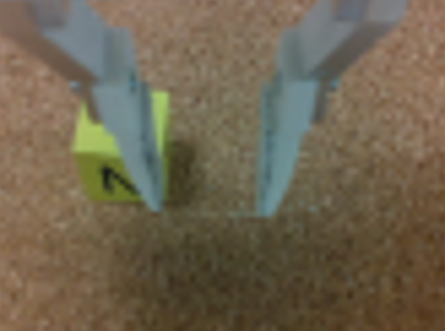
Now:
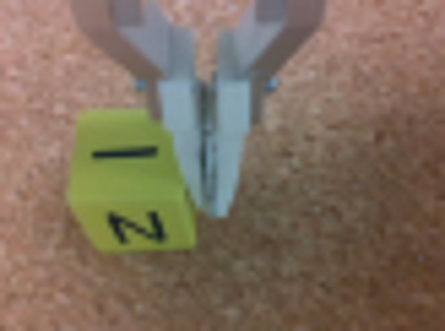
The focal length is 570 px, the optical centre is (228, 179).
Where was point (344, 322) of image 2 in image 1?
[150, 231]
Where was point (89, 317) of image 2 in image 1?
out of view
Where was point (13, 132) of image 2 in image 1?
out of view
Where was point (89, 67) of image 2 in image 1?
out of view
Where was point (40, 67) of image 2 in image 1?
out of view
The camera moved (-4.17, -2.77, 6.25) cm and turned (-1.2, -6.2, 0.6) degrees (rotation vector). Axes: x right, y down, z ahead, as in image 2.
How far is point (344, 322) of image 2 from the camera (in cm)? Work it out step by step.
In image 1: (150, 231)
Lens distortion: small
Corrected for the turn = (150, 231) rotated by (1.2, 6.2, -0.6) degrees = (213, 219)
Disparity in x = 213 − 344 = -131 px
Pixels from centre = 213 − 228 = -15 px
Depth = (focal length × move right − pixels from centre × move ahead) / disparity = (570 × (-4.17) − (-15) × 6.25) / (-131) = (-2376.9 − (-93.75)) / (-131) = -2283.15 / (-131) = 17.4 cm
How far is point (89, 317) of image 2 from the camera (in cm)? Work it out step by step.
In image 1: out of view, so can't triangulate
Estimated depth ≈ 18.1 cm
